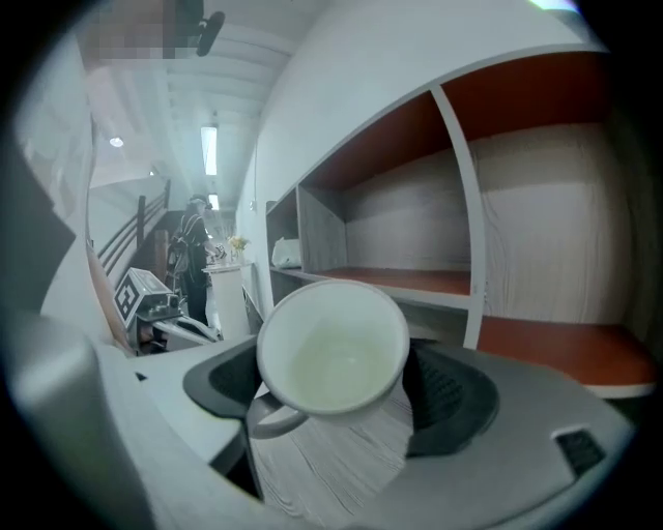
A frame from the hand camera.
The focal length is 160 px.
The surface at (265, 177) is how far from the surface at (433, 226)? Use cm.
125 cm.
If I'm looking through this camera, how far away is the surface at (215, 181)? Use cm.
245 cm.
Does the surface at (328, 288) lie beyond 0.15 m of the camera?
No.
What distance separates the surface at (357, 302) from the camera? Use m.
0.09 m.
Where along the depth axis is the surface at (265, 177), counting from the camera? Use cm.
108 cm.
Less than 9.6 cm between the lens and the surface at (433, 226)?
No.
